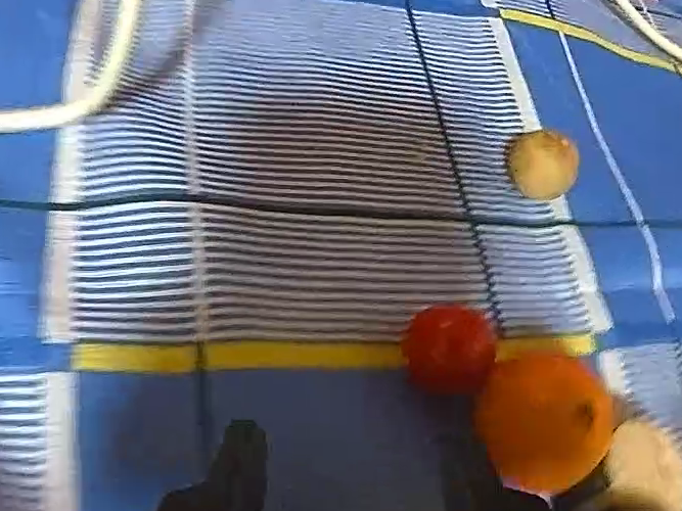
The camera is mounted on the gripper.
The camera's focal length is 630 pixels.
- Is the tomato at 449,346's width under 0.06 meters? (Y/N)
- Y.
